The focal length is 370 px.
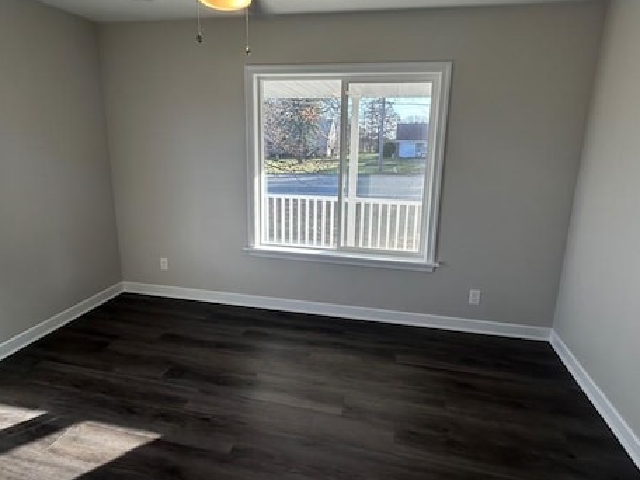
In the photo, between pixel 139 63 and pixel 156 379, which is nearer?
pixel 156 379

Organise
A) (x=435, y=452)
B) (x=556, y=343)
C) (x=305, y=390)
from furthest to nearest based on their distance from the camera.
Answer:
(x=556, y=343) > (x=305, y=390) > (x=435, y=452)

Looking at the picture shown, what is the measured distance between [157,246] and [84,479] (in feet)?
6.81

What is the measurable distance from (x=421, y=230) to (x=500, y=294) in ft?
2.52

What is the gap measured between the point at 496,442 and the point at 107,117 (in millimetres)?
3696

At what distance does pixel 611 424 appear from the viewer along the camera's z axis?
2092 millimetres

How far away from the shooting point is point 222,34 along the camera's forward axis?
281 centimetres

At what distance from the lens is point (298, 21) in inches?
105

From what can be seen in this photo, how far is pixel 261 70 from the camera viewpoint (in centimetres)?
283

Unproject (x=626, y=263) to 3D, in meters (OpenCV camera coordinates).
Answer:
(1.65, 0.12, 2.02)

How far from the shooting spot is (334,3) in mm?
2386

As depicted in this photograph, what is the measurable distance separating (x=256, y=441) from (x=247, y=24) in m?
2.71

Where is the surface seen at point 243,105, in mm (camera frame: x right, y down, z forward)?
(-617, -1091, 2926)

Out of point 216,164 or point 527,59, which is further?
point 216,164

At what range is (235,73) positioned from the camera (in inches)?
113

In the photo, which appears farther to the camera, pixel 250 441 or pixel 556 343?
pixel 556 343

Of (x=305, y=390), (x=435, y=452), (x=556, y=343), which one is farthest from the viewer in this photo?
(x=556, y=343)

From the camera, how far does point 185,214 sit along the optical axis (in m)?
3.32

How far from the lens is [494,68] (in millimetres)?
2482

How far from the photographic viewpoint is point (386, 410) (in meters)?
2.22

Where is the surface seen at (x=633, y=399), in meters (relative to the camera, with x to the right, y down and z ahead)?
(1.58, 0.79, 1.94)

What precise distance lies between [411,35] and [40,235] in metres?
3.08

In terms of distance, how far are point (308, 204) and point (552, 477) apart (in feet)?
7.63
